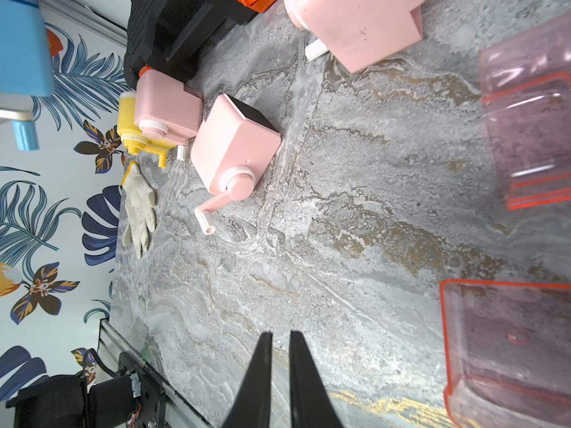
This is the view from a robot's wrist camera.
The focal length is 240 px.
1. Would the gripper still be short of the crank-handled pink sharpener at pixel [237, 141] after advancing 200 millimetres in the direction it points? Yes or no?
no
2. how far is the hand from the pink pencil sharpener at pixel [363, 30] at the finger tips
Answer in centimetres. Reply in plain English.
The distance separating the pink pencil sharpener at pixel [363, 30] from the fingertips is 16.9 centimetres.
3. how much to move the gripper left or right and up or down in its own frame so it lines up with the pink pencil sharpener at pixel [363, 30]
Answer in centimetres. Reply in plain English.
To center the pink pencil sharpener at pixel [363, 30] on the tool axis, the gripper moves 4.8 centimetres to the right and 11.4 centimetres up.
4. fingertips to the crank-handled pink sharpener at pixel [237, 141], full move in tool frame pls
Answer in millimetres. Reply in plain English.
The TCP reaches the crank-handled pink sharpener at pixel [237, 141] after a tool-frame translation of 43 millimetres to the left, 42 millimetres up and 157 millimetres forward.
